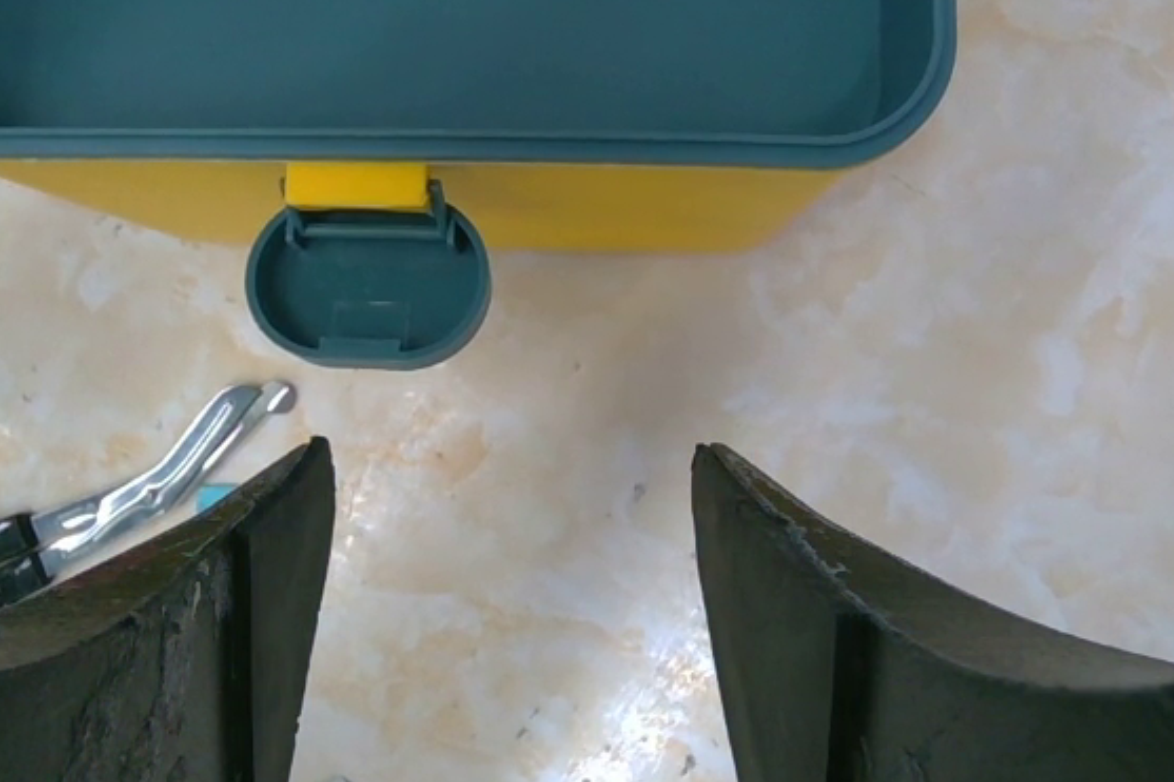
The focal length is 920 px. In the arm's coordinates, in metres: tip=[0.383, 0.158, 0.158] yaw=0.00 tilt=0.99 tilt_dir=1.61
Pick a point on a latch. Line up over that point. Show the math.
Latch: pixel (367, 277)
Where the gripper would land: (544, 456)
Gap right in the picture: about -0.031 m
Gap up in the picture: about 0.036 m
Picture right, in the arm's axes = (cos(yaw), sin(yaw)) = (cos(0.00), sin(0.00)) = (1.000, 0.000)
Picture up, in the arm's axes = (-sin(yaw), cos(yaw)) = (0.000, 1.000)
Move = gap right * picture right + gap up * picture up = -0.031 * (1.000, 0.000) + 0.036 * (0.000, 1.000) = (-0.031, 0.036) m
Target = tip + move = (0.383, 0.158) + (-0.031, 0.036) = (0.352, 0.194) m
Distance to move = sqrt((-0.031)^2 + 0.036^2) = 0.048 m
Already lined up (within 0.02 m)? 0.048 >= 0.02, so no
